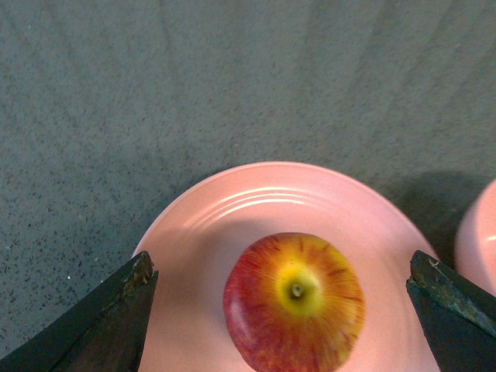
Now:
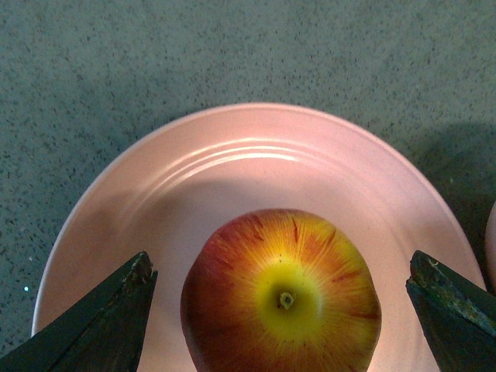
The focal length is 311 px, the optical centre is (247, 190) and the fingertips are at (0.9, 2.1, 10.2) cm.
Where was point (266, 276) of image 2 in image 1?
[283, 273]
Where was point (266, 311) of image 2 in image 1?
[284, 296]
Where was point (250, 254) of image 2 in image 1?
[271, 259]
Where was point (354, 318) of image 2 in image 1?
[344, 299]
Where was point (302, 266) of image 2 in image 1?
[306, 266]
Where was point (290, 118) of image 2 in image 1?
[296, 172]
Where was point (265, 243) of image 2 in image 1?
[281, 252]
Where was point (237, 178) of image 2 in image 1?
[258, 217]
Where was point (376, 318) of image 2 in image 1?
[359, 301]
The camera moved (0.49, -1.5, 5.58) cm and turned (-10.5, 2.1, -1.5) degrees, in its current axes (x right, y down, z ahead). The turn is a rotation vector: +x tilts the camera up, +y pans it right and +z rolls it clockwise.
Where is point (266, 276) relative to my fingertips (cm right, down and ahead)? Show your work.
Match in image 1: (283, 273)
Lens distortion: small
Without the rotation = (283, 273) rotated by (10.5, -2.1, 1.5) degrees = (269, 215)
Disparity in y = 215 − 276 = -61 px
Pixels from centre = 215 − 190 = 25 px
Depth = (focal length × move down − pixels from centre × move ahead) / disparity = (311 × (-1.5) − 25 × 5.58) / (-61) = (-466.5 − 139.5) / (-61) = -606 / (-61) = 9.9 cm
Right of the camera = (x − centre x) × depth / focal length = (266 − 247) × 9.9 / 311 = 0.6 cm
Down from the camera = (y − centre y) × depth / focal length = (276 − 190) × 9.9 / 311 = 2.7 cm
Offset = (right, down, depth) − fingertips = (0.6, 2.7, 9.9) − (0.9, 2.1, 10.2) = (-0.3, 0.6, -0.3) cm
Between the fingers? yes
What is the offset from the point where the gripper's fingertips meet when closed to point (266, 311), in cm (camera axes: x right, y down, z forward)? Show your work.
Match in image 1: (284, 296)
Lens distortion: small
Without the rotation = (284, 296) rotated by (10.5, -2.1, 1.5) degrees = (269, 236)
Disparity in y = 236 − 311 = -75 px
Pixels from centre = 236 − 190 = 46 px
Depth = (focal length × move down − pixels from centre × move ahead) / disparity = (311 × (-1.5) − 46 × 5.58) / (-75) = (-466.5 − 256.68) / (-75) = -723.18 / (-75) = 9.6 cm
Right of the camera = (x − centre x) × depth / focal length = (266 − 247) × 9.6 / 311 = 0.6 cm
Down from the camera = (y − centre y) × depth / focal length = (311 − 190) × 9.6 / 311 = 3.7 cm
Offset = (right, down, depth) − fingertips = (0.6, 3.7, 9.6) − (0.9, 2.1, 10.2) = (-0.3, 1.6, -0.6) cm
Between the fingers? maybe
